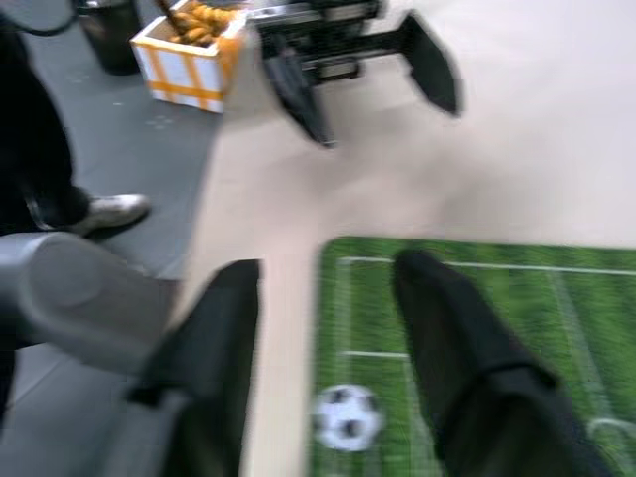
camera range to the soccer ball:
16 cm
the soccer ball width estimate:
3 cm
